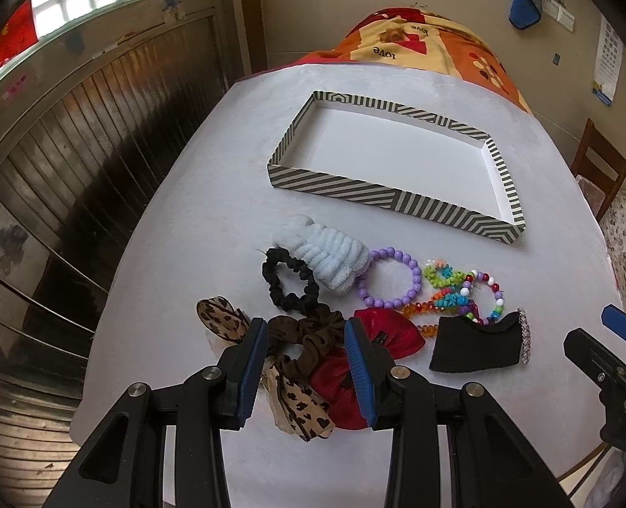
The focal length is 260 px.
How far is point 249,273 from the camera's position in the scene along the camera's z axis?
0.805 feet

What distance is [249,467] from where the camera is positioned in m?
0.15

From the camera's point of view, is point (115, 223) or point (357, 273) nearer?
point (357, 273)

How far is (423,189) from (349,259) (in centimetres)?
17.2

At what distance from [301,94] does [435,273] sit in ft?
1.29

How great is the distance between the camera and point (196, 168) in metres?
0.33

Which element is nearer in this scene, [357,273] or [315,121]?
[357,273]

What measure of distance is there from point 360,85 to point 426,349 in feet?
1.50

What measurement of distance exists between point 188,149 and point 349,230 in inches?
11.43

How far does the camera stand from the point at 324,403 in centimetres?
17.8

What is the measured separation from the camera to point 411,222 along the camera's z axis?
10.93 inches

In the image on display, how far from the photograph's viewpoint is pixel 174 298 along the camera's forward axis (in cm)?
23.0

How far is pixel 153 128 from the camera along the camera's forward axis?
38.0 centimetres

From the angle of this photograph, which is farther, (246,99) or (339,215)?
(246,99)

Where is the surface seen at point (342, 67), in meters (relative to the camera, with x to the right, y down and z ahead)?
(0.063, -0.380, 0.417)

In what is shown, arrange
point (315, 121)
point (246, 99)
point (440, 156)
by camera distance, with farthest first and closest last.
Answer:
point (246, 99), point (315, 121), point (440, 156)

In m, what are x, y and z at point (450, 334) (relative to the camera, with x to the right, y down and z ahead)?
(0.117, 0.067, 0.187)

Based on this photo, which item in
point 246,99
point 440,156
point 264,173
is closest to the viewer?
point 264,173

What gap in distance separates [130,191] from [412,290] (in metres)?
0.47

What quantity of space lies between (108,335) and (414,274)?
33.6 centimetres

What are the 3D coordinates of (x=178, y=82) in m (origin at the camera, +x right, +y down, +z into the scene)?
(-0.287, -0.374, 0.401)

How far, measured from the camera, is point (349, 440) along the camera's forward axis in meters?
0.17

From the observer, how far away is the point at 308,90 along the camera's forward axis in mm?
414
